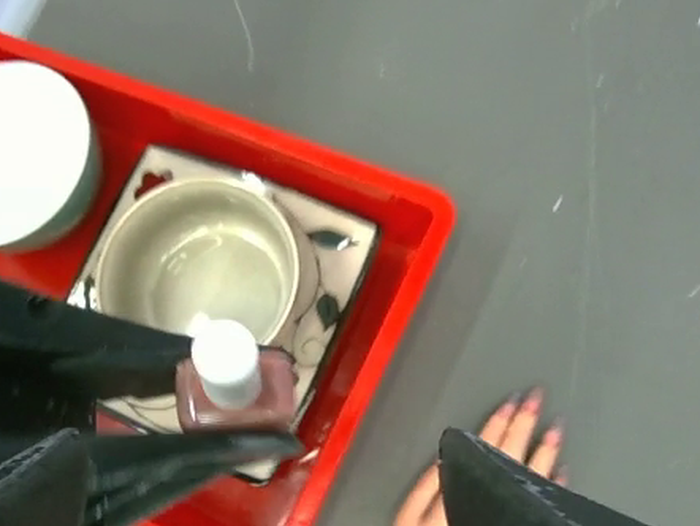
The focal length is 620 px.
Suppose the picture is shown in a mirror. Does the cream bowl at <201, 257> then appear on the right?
Yes
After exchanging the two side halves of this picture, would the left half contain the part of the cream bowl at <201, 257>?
No
